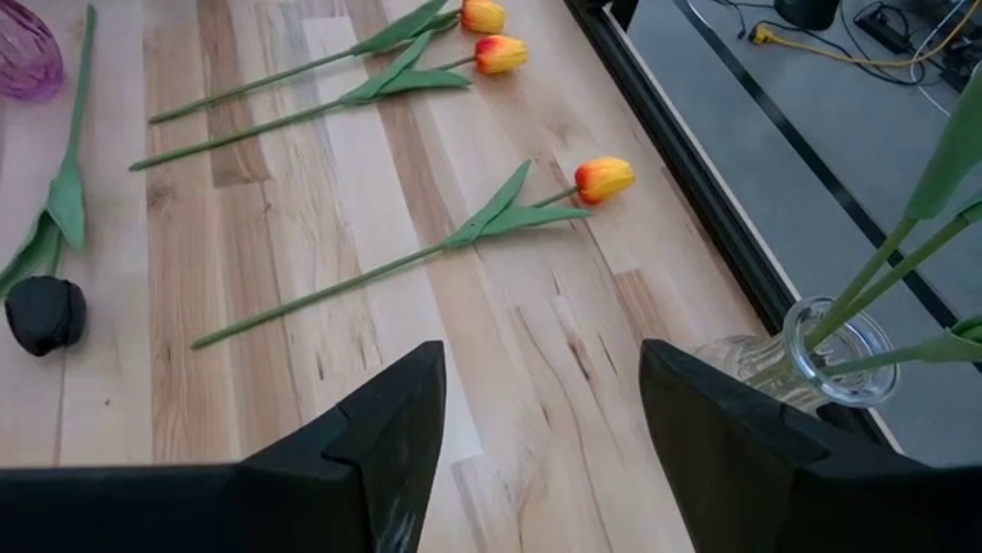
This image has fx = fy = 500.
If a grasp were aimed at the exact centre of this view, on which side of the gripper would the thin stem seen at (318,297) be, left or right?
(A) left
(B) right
A
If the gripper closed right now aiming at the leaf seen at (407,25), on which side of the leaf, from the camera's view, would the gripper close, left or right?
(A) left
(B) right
B
